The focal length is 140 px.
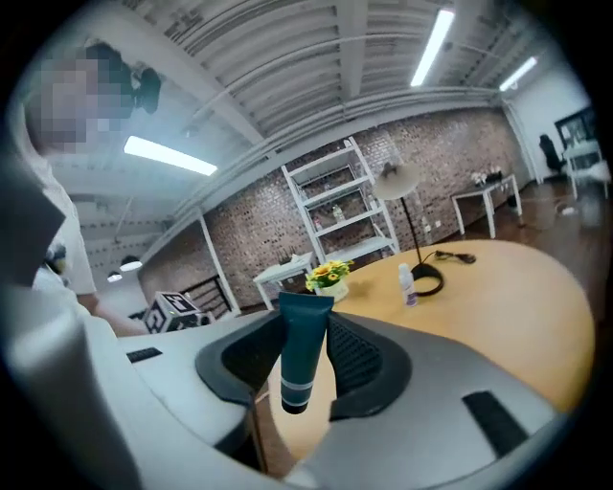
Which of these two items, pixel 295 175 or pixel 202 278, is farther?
pixel 202 278

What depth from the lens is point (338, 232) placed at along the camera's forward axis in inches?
94.71

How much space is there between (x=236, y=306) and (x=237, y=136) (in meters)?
3.39

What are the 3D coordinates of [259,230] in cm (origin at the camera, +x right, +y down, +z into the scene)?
(-85.3, -17.6, 271.6)

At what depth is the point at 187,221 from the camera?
3.05 metres

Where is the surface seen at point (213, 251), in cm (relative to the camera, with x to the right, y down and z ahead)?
(-194.4, 25.9, 282.1)

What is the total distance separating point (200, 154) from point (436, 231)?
437.5 cm

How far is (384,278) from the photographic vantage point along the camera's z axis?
0.63m

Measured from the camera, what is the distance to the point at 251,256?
110.65 inches

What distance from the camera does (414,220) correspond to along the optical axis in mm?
2125

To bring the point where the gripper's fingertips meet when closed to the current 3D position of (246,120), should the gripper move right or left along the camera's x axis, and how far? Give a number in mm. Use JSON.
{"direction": "left", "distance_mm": 713}

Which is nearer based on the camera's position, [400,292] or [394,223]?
[400,292]

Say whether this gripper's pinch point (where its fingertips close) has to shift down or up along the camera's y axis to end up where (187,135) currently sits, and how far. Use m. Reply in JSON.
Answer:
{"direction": "up", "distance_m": 1.113}

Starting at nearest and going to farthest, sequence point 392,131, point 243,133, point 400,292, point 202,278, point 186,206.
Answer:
point 400,292 < point 243,133 < point 392,131 < point 186,206 < point 202,278

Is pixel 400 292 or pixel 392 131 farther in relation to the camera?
pixel 392 131

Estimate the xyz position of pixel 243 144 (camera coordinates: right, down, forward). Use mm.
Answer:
(-1091, -1751, 2264)

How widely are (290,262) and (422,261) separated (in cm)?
175.5

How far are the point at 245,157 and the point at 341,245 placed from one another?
2222 millimetres

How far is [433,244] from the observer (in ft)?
6.79

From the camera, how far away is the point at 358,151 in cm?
161.9

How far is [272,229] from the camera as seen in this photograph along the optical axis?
2663 millimetres

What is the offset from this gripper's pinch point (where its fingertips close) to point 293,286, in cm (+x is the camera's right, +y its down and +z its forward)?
(-18.0, 85.6, 258.0)

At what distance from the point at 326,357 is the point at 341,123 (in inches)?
123.10

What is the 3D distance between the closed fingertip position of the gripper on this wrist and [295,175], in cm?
198.3

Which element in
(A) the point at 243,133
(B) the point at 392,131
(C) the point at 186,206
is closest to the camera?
(A) the point at 243,133

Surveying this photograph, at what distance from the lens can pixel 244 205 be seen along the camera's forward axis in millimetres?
2721

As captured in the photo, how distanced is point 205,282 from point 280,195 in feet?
7.50
